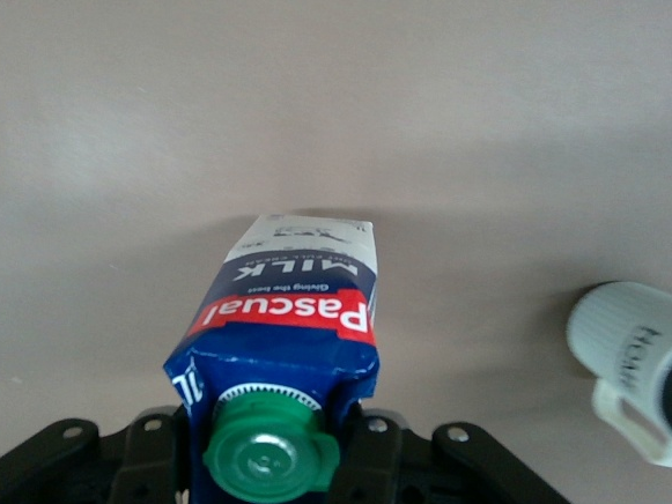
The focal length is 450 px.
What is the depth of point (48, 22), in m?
0.32
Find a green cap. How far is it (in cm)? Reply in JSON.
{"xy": [271, 458], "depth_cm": 11.1}
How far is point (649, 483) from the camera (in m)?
0.37
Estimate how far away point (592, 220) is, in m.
0.34
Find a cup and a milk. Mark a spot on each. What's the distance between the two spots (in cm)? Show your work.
Cup: at (627, 347), depth: about 28.2 cm
Milk: at (290, 313), depth: about 13.2 cm
Offset in the image plane: about 21.4 cm
Depth offset = 28.2 - 13.2 = 15.0 cm
Distance = sqrt(offset in the image plane^2 + depth offset^2) = sqrt(21.4^2 + 15.0^2) = 26.1 cm
